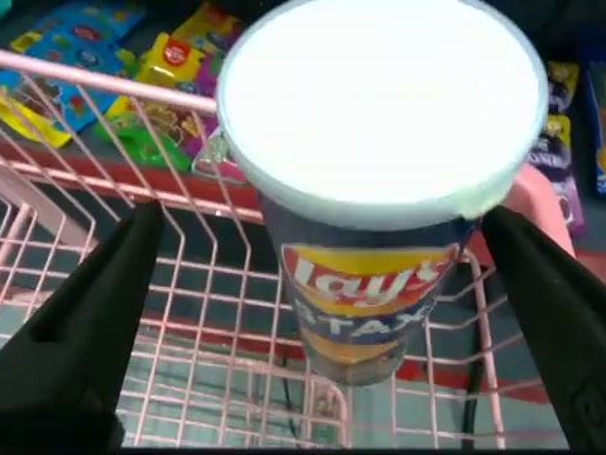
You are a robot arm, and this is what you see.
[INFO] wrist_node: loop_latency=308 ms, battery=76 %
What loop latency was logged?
The logged loop latency was 308 ms.

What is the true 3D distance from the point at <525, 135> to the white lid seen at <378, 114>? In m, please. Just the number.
0.031

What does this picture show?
It shows a chip can between two dark gripper fingers over a pink wire basket, with bright packets behind.

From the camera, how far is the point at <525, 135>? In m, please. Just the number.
0.085

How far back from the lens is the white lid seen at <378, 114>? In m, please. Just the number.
0.090

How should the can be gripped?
Hold it gently around its sides so it doesn't get crushed, and keep it steady.

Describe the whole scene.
A dark gripper is around a Lay's Stax can with a white top, above a pink wire basket. Colorful snack packets lie on a dark surface in the background.

